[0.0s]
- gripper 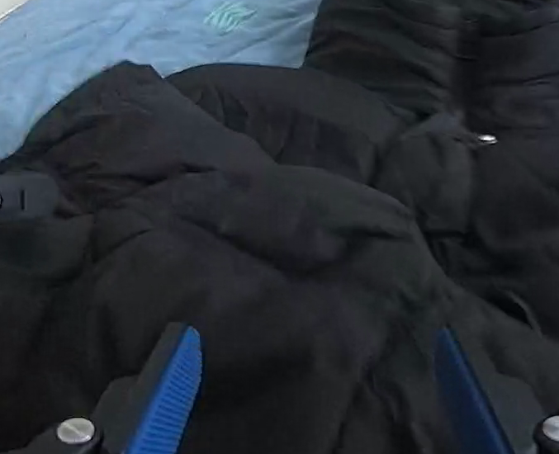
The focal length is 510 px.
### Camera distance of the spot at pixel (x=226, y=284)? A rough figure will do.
Approximately 19 cm

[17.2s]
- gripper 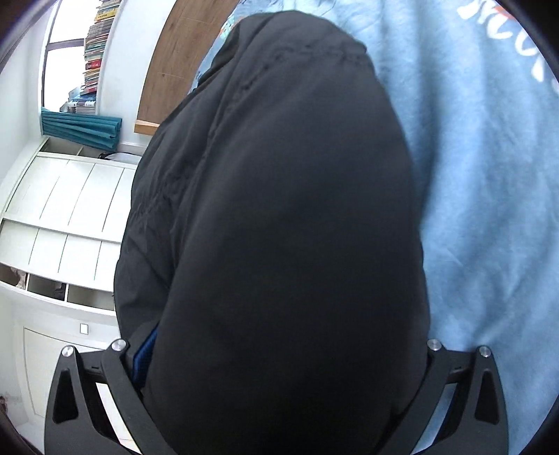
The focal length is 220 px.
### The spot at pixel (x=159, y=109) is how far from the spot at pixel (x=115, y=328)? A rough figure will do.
Approximately 180 cm

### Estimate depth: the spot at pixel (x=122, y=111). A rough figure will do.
Approximately 117 cm

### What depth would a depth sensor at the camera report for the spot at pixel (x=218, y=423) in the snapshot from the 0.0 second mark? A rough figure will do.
Approximately 18 cm

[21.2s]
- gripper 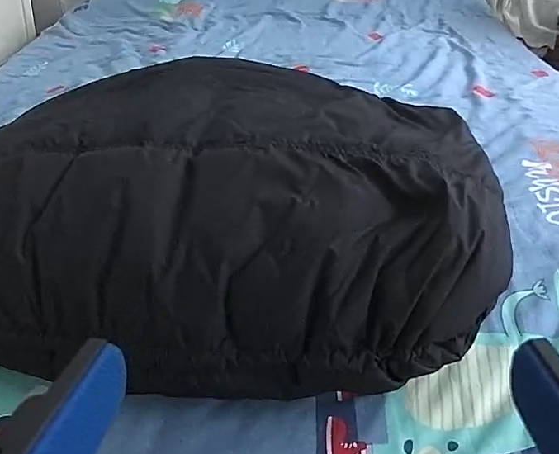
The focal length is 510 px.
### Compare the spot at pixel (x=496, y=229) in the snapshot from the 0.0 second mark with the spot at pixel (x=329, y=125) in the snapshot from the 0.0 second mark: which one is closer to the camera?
The spot at pixel (x=496, y=229) in the snapshot from the 0.0 second mark

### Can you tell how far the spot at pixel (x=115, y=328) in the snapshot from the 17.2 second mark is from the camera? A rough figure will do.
Approximately 131 cm

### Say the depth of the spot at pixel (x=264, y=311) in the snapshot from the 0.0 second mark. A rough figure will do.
Approximately 18 cm

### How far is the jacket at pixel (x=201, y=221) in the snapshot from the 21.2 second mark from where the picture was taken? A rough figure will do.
Approximately 35 cm

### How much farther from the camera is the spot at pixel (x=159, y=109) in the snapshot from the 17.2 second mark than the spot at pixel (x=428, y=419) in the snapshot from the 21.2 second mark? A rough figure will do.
90 cm

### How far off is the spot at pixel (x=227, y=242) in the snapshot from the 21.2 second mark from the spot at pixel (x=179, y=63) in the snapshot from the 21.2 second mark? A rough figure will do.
Approximately 26 cm

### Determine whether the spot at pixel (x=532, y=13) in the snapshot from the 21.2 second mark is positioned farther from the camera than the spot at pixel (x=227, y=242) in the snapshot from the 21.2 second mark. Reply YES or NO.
YES

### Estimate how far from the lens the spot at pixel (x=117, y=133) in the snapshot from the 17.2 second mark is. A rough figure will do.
Approximately 127 cm

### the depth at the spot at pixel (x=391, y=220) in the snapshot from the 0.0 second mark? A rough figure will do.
Approximately 20 cm

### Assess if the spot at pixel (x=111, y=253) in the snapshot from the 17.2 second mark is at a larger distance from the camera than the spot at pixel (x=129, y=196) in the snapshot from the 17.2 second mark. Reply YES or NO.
NO

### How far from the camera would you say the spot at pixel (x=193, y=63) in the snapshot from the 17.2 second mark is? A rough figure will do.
Approximately 99 cm

